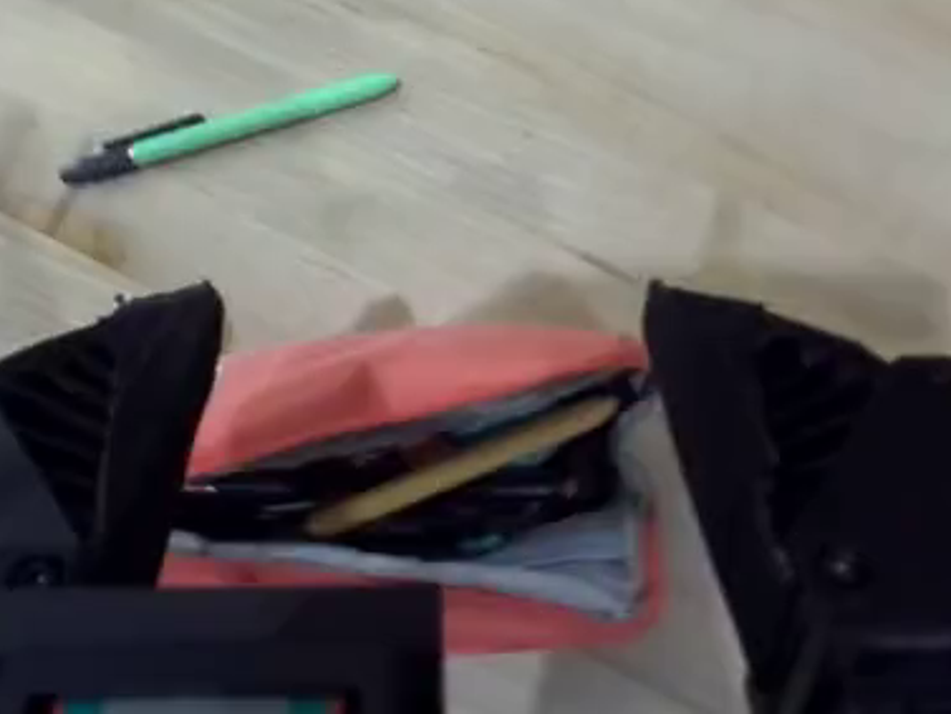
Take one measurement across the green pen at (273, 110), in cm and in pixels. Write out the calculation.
Actual size ≈ 14.3 cm
Opposite edges: (61, 173), (390, 76)
Apparent size = √((390 − 61)² + (173 − 76)²) = 343 px
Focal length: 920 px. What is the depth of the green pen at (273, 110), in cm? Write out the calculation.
Distance = focal length × actual size ÷ apparent size = 920 × 14.3 ÷ 343 = 38.4 cm
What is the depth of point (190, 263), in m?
0.383
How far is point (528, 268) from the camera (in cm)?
36.8
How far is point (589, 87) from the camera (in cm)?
37.3
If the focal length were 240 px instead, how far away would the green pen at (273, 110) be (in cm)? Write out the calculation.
Distance = focal length × actual size ÷ apparent size = 240 × 14.3 ÷ 343 = 10.0 cm
